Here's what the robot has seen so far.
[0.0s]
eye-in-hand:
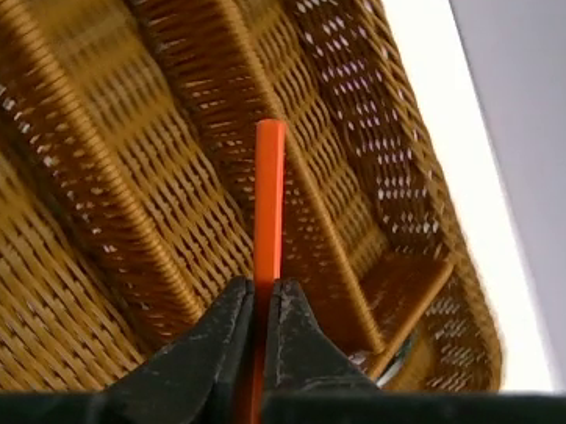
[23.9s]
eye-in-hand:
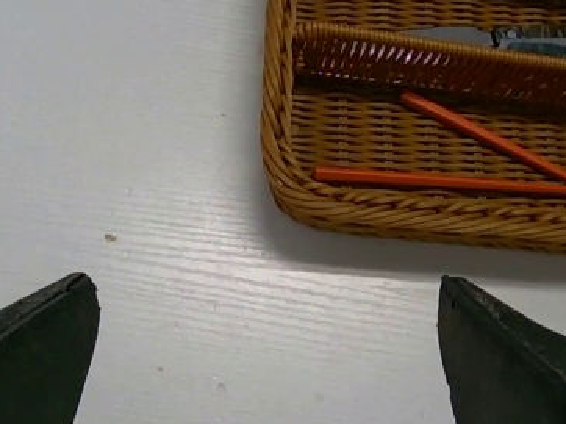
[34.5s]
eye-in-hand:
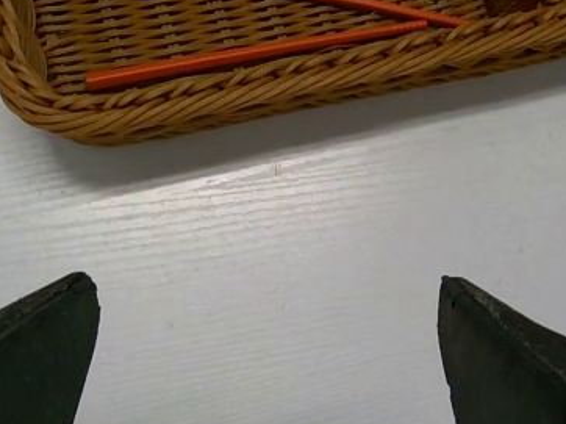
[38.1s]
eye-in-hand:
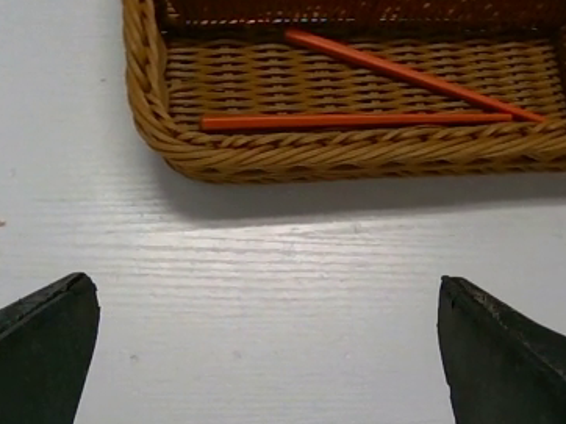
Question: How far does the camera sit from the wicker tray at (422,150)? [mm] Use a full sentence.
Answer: From the lens, the wicker tray at (422,150) is about 306mm away.

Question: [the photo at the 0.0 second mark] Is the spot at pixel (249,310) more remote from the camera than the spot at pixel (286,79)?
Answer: no

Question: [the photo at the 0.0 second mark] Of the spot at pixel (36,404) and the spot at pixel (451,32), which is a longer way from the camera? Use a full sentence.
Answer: Between the spot at pixel (36,404) and the spot at pixel (451,32), the more distant from the lens is the spot at pixel (451,32).

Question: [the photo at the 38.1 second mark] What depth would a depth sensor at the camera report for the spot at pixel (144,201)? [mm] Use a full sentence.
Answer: The distance between the lens and the spot at pixel (144,201) is 345mm.

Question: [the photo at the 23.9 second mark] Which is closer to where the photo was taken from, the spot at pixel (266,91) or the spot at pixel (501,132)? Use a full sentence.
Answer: Of the two, the spot at pixel (266,91) and the spot at pixel (501,132), the one nearest the camera is the spot at pixel (266,91).

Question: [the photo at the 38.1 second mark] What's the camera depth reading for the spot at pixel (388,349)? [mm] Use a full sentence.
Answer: Judging by eye, the spot at pixel (388,349) is 338mm from the camera.

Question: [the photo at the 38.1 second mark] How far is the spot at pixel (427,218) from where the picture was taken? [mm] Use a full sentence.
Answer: From where the picture was taken, the spot at pixel (427,218) is about 361mm away.

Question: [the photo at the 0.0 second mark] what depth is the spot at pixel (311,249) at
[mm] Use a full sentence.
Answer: The distance from the camera to the spot at pixel (311,249) comes out to 323mm.

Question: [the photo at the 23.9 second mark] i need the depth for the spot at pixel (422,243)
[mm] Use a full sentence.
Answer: The depth at the spot at pixel (422,243) is 372mm.

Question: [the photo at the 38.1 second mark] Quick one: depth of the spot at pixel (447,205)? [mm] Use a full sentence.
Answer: Measured from the camera, the spot at pixel (447,205) is 364mm away.

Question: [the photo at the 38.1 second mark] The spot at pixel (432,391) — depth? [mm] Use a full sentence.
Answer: The camera is separated from the spot at pixel (432,391) by 334mm.

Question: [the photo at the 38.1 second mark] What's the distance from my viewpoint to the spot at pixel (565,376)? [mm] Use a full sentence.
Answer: Looking through the camera, the spot at pixel (565,376) is about 84mm away.

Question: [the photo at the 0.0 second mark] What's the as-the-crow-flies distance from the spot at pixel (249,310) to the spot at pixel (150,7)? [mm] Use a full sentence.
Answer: The distance separating the spot at pixel (249,310) and the spot at pixel (150,7) is roughly 205mm.

